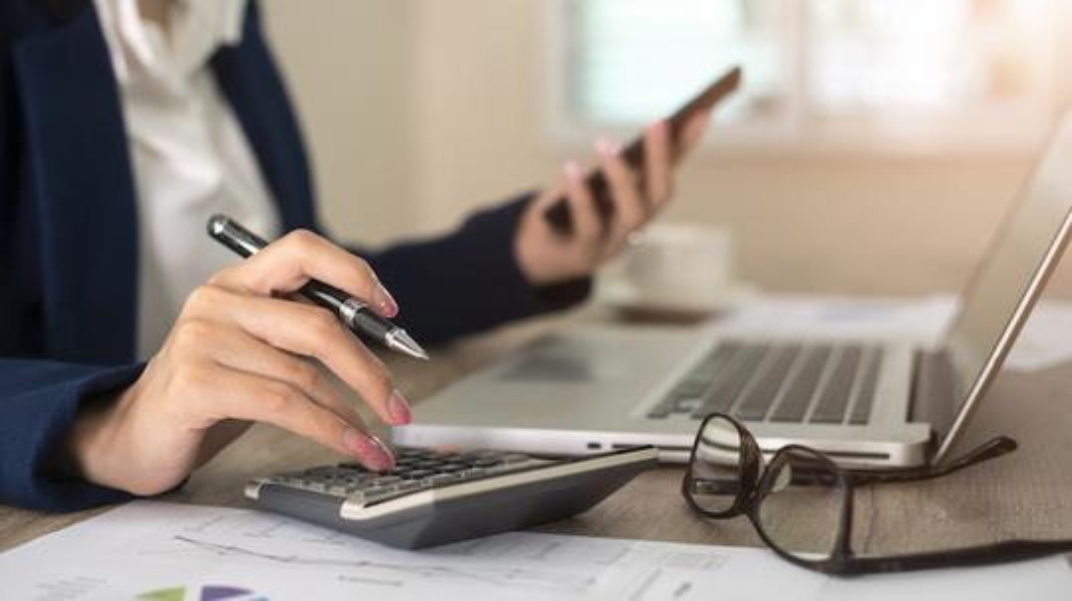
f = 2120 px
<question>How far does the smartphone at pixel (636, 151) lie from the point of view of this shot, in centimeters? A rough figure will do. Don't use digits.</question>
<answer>one hundred thirty-seven centimetres</answer>
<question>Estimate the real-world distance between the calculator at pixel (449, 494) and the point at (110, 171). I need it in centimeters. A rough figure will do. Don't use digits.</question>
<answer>forty-five centimetres</answer>
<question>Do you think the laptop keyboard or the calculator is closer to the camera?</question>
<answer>the calculator</answer>
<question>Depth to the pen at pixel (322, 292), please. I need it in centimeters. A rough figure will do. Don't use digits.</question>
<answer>ninety-four centimetres</answer>
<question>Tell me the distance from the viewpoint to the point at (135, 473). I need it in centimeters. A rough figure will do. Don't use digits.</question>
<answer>ninety-four centimetres</answer>
